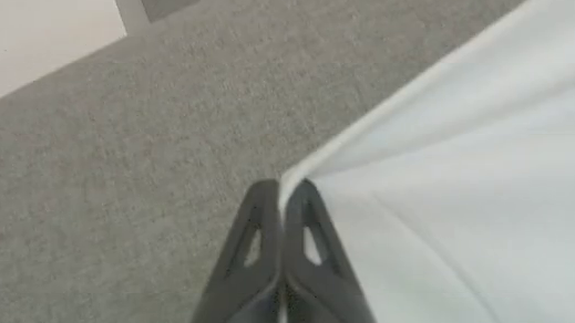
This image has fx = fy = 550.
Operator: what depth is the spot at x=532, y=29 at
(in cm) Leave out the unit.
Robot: 15.8
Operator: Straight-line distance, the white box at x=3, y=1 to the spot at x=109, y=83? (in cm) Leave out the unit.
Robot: 42.0
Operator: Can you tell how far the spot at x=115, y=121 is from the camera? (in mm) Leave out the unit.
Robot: 182
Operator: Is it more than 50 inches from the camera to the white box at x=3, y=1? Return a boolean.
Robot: False
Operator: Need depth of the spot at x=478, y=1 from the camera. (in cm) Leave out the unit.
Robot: 17.5
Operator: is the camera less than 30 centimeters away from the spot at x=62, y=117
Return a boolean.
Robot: True
